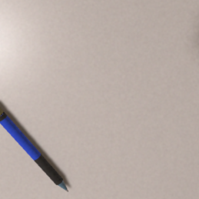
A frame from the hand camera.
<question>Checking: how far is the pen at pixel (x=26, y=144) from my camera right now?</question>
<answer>Approximately 20.6 centimeters.</answer>
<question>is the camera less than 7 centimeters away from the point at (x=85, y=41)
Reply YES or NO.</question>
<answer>NO.</answer>
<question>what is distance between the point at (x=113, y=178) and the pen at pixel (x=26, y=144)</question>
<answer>My estimate is 7.3 centimeters.</answer>
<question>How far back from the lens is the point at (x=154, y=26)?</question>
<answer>It's 17.1 centimeters away.</answer>
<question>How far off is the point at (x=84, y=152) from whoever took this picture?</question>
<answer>21.4 centimeters or so.</answer>
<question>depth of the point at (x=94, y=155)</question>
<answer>Depth: 21.5 centimeters.</answer>
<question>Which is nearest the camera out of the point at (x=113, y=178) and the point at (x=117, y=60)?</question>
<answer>The point at (x=117, y=60).</answer>
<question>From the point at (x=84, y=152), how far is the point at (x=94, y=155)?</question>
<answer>I'd say 0.8 centimeters.</answer>
